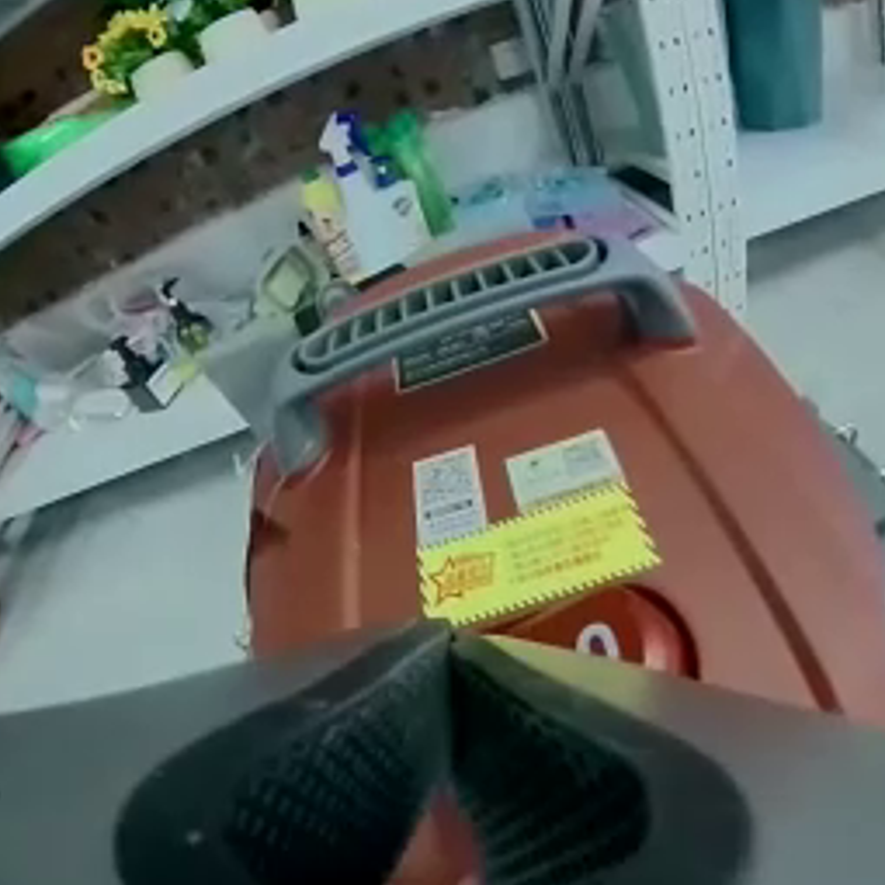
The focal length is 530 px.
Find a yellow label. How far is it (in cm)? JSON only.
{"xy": [591, 543], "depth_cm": 13.1}
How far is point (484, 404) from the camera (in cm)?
17.9
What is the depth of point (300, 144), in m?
1.161
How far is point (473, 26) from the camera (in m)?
1.068
